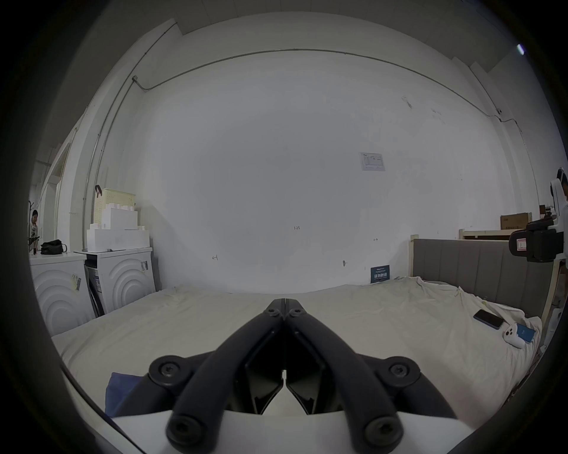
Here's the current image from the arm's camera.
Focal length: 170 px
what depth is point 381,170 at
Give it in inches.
46.9 in
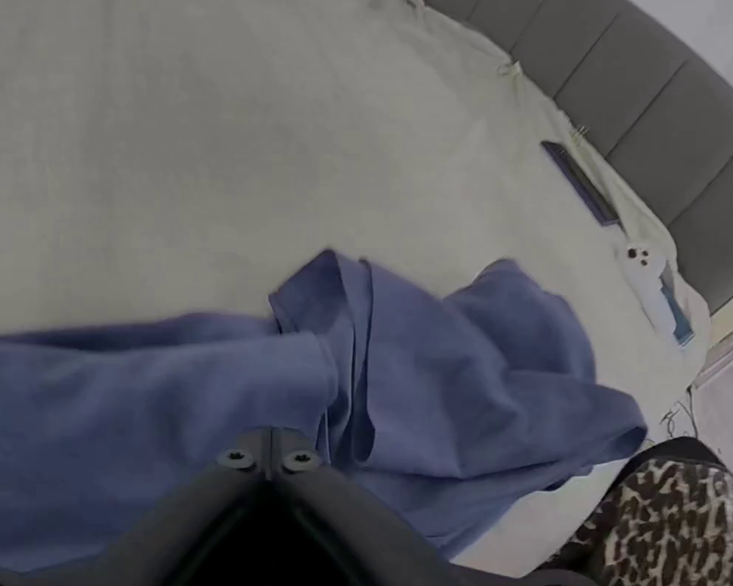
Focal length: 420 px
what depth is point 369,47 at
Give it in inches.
19.6 in
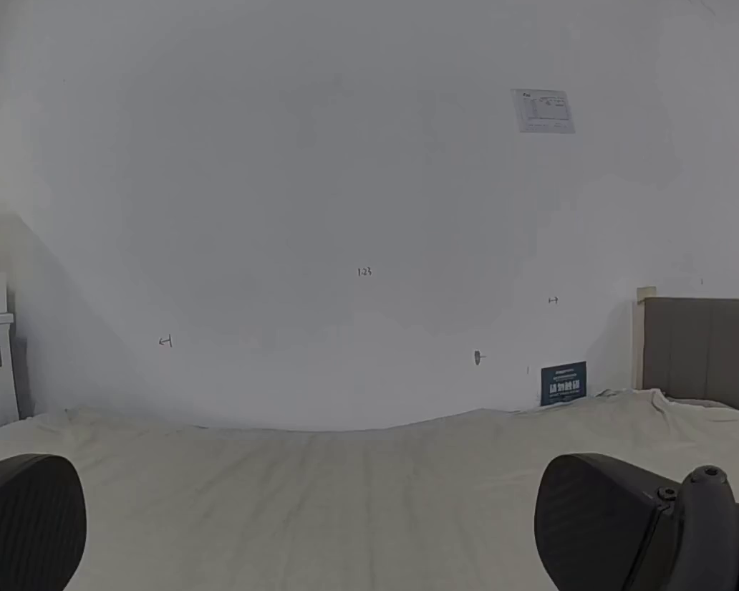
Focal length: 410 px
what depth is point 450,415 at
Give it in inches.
47.4 in
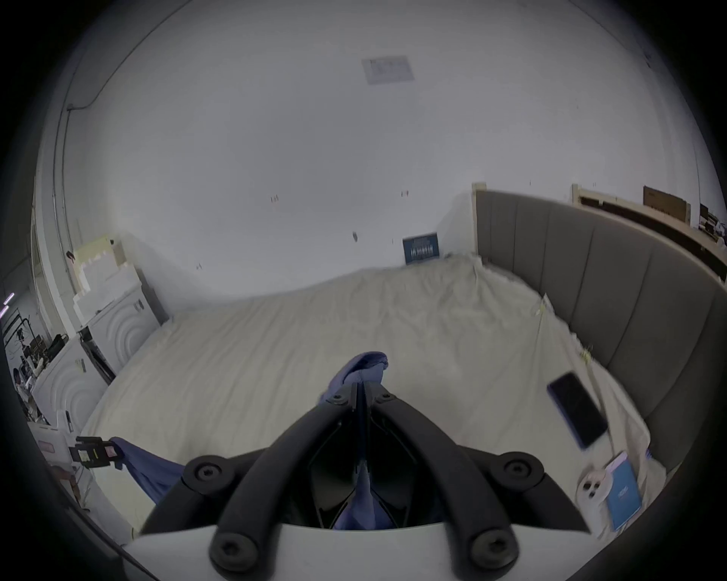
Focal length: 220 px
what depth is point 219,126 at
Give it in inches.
28.5 in
